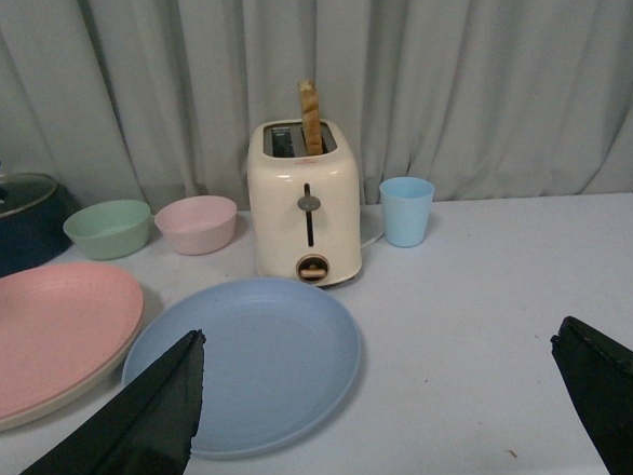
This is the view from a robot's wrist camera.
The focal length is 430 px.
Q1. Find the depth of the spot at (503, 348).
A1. Approximately 17.5 inches.

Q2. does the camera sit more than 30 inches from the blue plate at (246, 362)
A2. No.

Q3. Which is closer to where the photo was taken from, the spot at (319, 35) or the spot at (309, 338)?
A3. The spot at (309, 338).

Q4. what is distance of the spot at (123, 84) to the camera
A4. Approximately 23.8 inches.

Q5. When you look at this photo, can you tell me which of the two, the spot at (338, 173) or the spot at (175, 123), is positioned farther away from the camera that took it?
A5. The spot at (175, 123).

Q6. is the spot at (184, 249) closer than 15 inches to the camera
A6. No.

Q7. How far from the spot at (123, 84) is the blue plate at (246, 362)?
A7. Approximately 16.9 inches.

